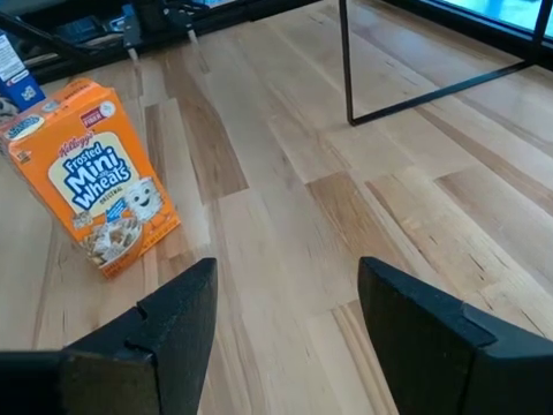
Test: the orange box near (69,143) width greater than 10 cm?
no

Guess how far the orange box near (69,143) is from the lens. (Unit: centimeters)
22.9 cm

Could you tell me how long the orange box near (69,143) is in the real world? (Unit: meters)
0.126 m

